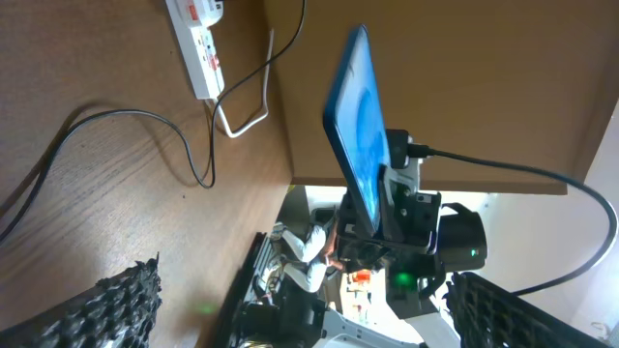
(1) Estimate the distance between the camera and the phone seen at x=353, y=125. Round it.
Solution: 18 centimeters
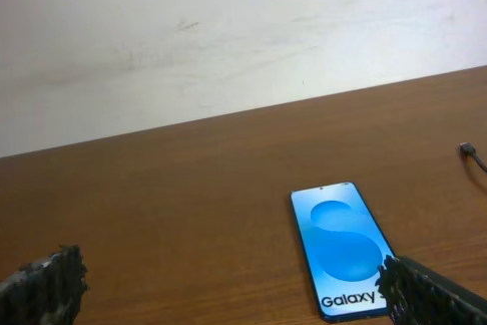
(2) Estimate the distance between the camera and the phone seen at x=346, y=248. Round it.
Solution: 30 centimeters
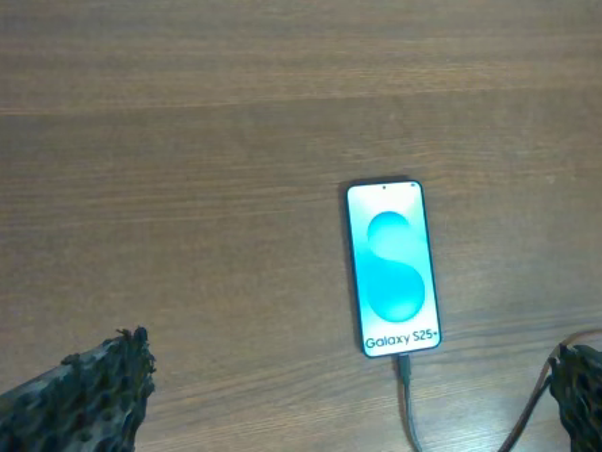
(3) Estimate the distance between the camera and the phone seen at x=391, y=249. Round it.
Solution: 41 centimeters
